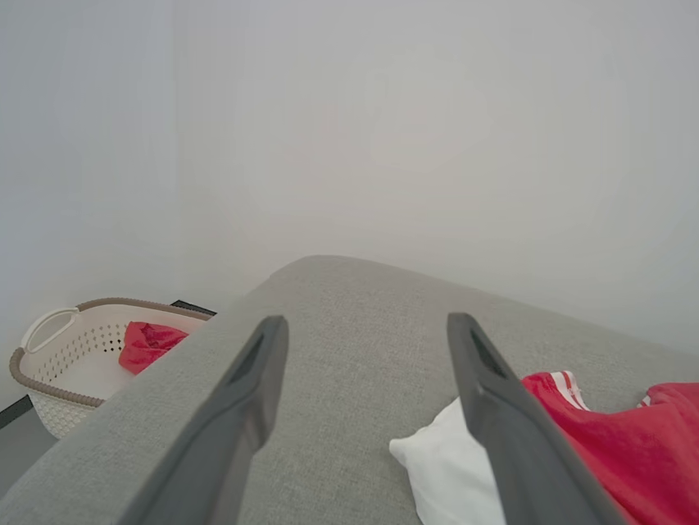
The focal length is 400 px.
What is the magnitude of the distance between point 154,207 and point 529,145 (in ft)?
2.256

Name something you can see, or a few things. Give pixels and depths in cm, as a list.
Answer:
- sleeve [445,476]: 23.1 cm
- basket [64,361]: 68.0 cm

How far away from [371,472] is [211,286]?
747mm

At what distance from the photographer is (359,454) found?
272 mm

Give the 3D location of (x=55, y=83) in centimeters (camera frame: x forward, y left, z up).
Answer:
(55.9, 40.4, 24.6)

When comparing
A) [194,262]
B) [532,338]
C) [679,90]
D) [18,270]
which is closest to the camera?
[532,338]

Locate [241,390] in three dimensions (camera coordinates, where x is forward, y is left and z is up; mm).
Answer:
(76, 20, -23)

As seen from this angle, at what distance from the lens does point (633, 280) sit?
613 millimetres

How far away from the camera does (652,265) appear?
596mm

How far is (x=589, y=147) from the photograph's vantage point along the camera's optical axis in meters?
0.553

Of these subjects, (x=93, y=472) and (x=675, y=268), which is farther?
(x=675, y=268)

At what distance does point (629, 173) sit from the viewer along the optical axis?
55.1 cm

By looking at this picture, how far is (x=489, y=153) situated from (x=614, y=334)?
1.015ft

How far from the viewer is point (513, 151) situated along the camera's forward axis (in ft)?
1.928

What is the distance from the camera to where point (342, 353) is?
36.0 centimetres

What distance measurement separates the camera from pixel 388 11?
0.564 m

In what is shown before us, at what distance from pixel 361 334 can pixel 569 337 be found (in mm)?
222

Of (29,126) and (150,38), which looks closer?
(29,126)
